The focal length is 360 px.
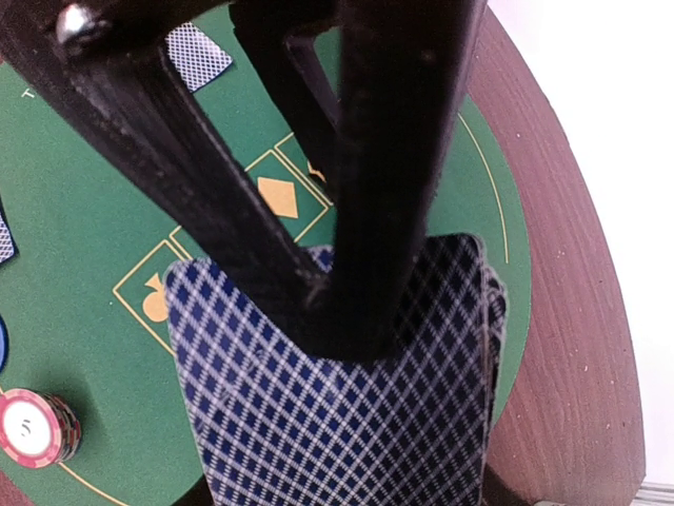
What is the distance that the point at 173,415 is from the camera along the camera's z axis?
0.544ft

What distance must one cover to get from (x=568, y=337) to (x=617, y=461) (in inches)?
9.82

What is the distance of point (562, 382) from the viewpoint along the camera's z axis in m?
0.305

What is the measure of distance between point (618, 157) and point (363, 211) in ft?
1.696

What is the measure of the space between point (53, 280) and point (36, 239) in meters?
0.027

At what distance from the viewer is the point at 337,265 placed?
0.144 ft

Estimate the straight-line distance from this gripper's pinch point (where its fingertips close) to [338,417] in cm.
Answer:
4.3

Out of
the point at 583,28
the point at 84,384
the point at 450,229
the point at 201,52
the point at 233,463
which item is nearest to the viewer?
the point at 233,463

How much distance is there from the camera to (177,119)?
0.041 meters

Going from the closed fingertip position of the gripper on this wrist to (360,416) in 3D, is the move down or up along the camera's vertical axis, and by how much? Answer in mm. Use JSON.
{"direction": "up", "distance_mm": 26}

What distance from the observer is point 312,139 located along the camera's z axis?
8.9 centimetres

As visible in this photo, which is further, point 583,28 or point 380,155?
point 583,28

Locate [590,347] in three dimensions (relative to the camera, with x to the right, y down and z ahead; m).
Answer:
(0.292, 0.114, 0.340)

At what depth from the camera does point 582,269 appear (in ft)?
1.191

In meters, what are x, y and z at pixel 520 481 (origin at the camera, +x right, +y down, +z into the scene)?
(0.166, 0.214, 0.255)

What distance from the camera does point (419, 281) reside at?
2.29 inches

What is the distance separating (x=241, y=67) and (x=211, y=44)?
0.031m

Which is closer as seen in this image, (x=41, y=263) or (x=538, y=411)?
(x=41, y=263)

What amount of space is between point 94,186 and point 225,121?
9.5 centimetres

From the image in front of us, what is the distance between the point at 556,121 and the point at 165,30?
0.533 metres

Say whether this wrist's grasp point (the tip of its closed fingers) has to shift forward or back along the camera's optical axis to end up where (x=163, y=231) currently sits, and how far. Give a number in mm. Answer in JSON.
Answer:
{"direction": "forward", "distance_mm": 95}

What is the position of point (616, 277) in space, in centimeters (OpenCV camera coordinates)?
(39.4, 4.0, 40.7)

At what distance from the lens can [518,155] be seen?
352 mm

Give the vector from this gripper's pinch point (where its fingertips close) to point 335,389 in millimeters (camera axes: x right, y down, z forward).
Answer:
(-3, -31, -34)

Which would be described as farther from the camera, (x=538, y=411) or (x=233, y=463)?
(x=538, y=411)

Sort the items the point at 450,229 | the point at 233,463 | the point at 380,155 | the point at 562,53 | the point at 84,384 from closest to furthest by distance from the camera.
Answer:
the point at 380,155 → the point at 233,463 → the point at 84,384 → the point at 450,229 → the point at 562,53

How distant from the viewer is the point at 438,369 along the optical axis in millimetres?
56
